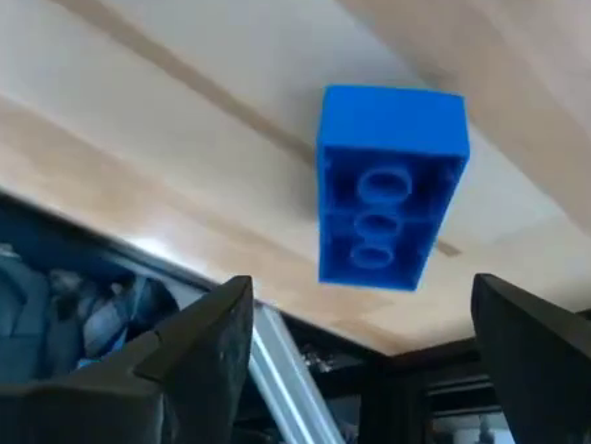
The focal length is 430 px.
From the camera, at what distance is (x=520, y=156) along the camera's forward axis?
116mm

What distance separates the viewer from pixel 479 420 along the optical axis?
235mm

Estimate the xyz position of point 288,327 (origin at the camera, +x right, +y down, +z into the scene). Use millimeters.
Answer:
(-3, 58, 237)

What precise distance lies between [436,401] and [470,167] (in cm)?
17.8

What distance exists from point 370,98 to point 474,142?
0.114 ft

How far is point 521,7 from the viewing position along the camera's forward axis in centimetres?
8.4

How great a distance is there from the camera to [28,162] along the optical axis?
0.509 feet

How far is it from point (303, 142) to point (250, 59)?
29 mm

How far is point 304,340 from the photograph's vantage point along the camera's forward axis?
0.247 m

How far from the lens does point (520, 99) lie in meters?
0.101

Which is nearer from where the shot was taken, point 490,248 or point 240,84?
point 240,84

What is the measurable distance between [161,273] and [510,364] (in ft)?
0.511

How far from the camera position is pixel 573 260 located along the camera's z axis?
15.2cm

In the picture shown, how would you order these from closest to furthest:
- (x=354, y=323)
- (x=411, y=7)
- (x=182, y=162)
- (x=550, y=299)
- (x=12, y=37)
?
(x=411, y=7)
(x=12, y=37)
(x=182, y=162)
(x=550, y=299)
(x=354, y=323)

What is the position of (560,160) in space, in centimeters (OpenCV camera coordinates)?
(7.3, -1.7, 11.4)

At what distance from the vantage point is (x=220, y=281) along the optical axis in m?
0.211

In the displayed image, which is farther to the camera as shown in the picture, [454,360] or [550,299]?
[454,360]

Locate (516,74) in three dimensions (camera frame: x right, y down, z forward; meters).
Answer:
(0.051, -0.034, 0.096)

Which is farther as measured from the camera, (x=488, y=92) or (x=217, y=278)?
(x=217, y=278)

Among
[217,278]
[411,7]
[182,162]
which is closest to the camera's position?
[411,7]

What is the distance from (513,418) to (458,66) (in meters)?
0.077

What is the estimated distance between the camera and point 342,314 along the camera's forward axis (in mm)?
223
